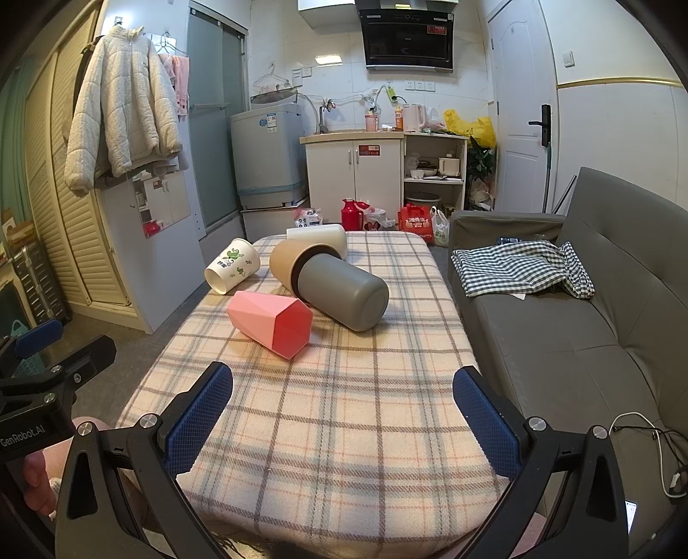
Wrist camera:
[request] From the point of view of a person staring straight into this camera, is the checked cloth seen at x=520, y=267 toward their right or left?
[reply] left
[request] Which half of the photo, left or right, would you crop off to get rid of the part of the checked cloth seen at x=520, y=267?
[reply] right
